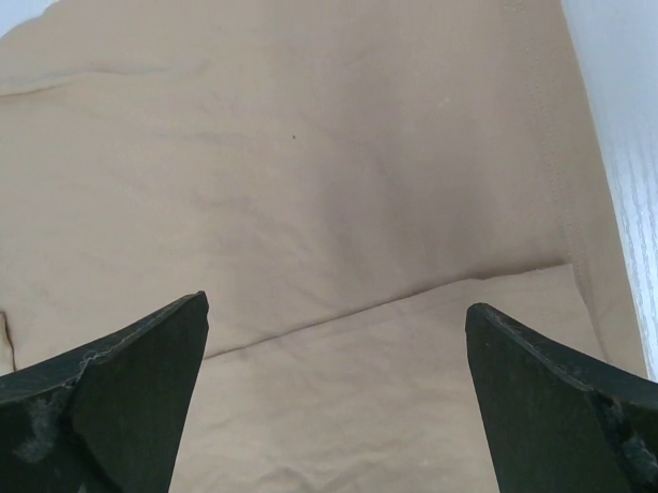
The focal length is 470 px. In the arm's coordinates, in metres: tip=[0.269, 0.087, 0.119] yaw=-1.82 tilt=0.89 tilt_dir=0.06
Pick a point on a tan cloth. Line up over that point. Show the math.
Tan cloth: at (308, 158)
Going straight down, the gripper lands at: (407, 280)
Gap right in the image ≈ -0.057 m
Gap up in the image ≈ 0.068 m
Image right, in the arm's axes = (cos(yaw), sin(yaw)) = (cos(-1.82), sin(-1.82)) = (-0.247, -0.969)
Image up, in the arm's axes = (-sin(yaw), cos(yaw)) = (0.969, -0.247)
Move = gap right × image right + gap up × image up = -0.057 × (-0.247, -0.969) + 0.068 × (0.969, -0.247) = (0.080, 0.038) m
New position = tip + move = (0.269, 0.087) + (0.080, 0.038) = (0.349, 0.125) m
Length of the move = √(0.080² + 0.038²) = 0.089 m
Lined up before the move (within 0.02 m)? 0.089 ≥ 0.02, so no
